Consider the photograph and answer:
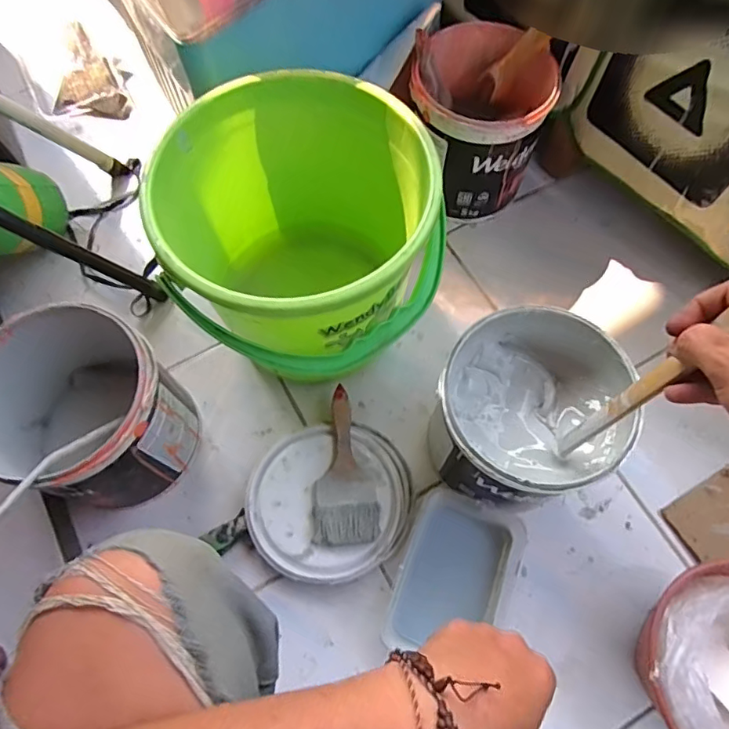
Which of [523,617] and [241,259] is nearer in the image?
[523,617]

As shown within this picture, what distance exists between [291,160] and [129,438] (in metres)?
0.383

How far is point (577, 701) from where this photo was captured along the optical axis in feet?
1.791

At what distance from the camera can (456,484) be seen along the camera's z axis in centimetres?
58.3

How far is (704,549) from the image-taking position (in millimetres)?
592

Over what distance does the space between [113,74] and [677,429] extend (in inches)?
40.73

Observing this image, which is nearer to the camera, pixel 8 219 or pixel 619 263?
pixel 8 219

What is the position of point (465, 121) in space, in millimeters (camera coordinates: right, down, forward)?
(120, -290, 629)

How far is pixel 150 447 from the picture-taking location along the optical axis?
1.745ft

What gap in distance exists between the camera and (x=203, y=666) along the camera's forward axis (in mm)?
297

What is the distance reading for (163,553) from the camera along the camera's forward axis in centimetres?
31.6

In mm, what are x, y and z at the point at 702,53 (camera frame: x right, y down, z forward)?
(353, -324, 549)

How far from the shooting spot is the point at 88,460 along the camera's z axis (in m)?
0.466

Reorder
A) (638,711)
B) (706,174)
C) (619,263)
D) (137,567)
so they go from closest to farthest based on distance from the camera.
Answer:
(137,567)
(638,711)
(706,174)
(619,263)

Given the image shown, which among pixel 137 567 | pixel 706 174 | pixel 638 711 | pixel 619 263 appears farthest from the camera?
pixel 619 263

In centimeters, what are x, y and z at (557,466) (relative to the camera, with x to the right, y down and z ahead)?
(18.8, 9.9, 51.2)

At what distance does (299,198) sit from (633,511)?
0.566 m

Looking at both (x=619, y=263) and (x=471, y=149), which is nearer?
(x=471, y=149)

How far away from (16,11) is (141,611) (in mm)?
1463

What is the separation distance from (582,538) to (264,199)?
1.845ft

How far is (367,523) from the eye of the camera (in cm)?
57.5

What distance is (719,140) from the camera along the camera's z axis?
578 mm

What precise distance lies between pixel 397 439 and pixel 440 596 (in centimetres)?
18.3
